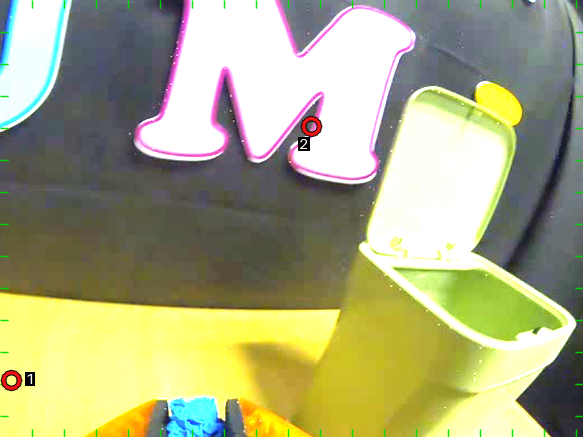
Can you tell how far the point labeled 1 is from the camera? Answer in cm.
30.9 centimetres.

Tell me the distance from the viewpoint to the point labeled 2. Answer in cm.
47.5 centimetres.

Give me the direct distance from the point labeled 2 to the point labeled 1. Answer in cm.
56.5 centimetres.

